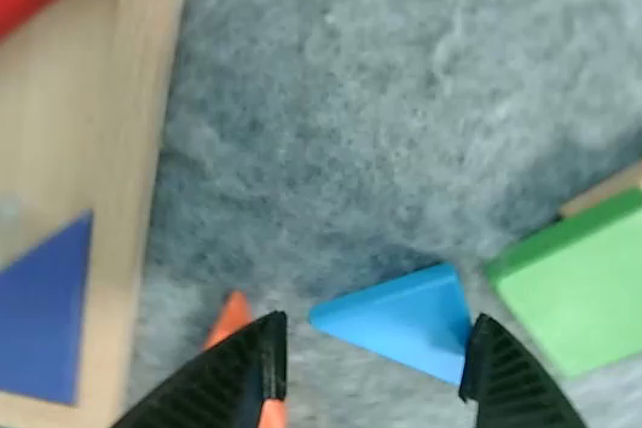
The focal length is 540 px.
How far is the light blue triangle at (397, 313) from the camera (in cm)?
12.0
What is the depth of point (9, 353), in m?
0.13
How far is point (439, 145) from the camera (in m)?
0.12
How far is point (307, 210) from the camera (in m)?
0.12
